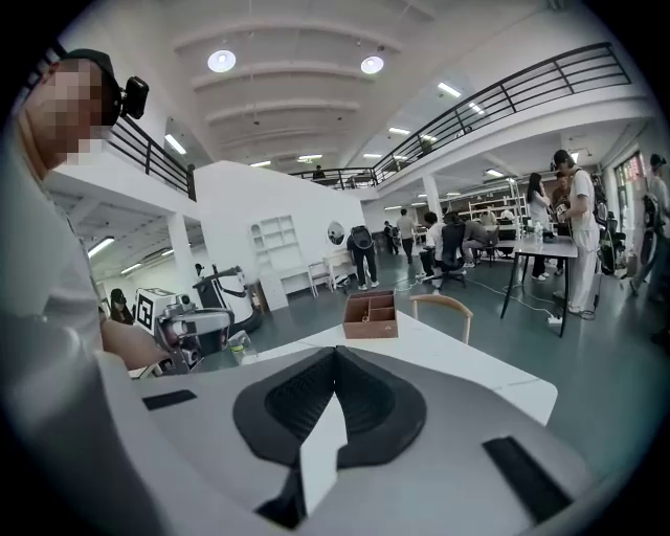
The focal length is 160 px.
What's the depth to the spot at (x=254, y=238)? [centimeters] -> 312 centimetres
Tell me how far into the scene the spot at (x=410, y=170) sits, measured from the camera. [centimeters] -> 375 centimetres
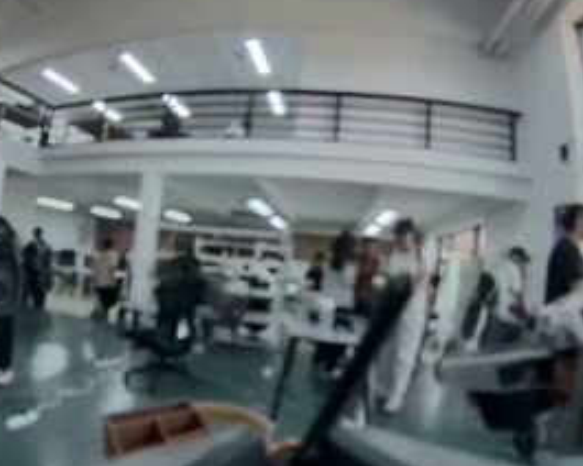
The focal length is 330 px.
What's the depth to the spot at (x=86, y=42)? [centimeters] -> 508 centimetres
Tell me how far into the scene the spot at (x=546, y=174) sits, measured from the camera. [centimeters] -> 339 centimetres
